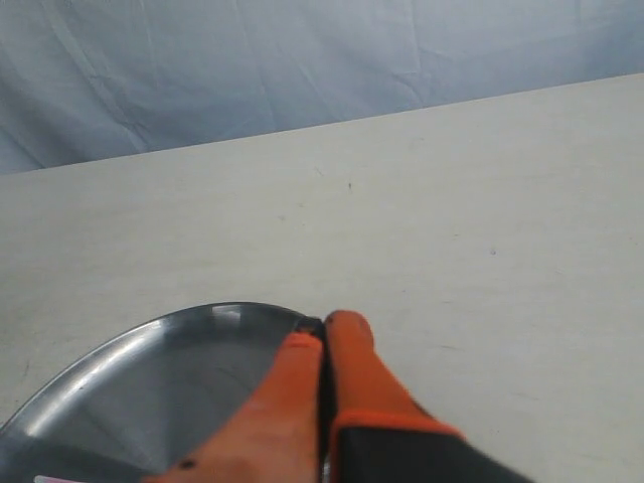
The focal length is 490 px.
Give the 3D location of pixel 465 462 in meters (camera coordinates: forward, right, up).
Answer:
(0.061, 0.018, -0.030)

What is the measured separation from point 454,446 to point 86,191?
654mm

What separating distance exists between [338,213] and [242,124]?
40.9 centimetres

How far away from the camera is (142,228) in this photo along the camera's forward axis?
53.4 cm

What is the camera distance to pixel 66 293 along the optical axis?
0.461 m

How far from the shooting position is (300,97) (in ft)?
2.598

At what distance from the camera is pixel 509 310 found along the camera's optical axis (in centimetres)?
35.3

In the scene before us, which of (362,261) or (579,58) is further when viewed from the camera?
(579,58)

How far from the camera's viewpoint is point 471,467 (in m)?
0.059

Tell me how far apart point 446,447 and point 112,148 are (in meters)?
0.954

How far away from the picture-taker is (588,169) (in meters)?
0.479

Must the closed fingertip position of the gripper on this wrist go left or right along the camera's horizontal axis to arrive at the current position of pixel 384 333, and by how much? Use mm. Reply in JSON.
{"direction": "right", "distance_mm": 45}

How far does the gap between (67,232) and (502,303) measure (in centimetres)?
45.8

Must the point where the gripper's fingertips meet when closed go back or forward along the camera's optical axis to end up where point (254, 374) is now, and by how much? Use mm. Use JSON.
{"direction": "forward", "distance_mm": 223}

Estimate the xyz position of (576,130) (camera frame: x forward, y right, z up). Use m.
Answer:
(0.545, 0.278, 0.096)

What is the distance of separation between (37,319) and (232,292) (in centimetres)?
17.5

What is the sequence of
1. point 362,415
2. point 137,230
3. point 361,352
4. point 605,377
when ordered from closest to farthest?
point 362,415, point 361,352, point 605,377, point 137,230

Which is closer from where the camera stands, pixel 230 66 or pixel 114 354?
pixel 114 354

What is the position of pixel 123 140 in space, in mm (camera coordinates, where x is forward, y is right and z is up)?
(902, -357, 141)

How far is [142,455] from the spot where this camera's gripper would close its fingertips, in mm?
244

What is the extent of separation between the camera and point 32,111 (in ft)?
2.932

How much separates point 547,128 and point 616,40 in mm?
235

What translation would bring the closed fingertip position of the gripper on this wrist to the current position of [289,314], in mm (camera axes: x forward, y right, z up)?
(241, -24, -36)

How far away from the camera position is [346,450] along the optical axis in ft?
0.214

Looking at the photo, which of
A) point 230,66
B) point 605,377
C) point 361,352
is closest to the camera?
point 361,352

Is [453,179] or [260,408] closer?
[260,408]

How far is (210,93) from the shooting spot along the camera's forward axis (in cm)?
81.4
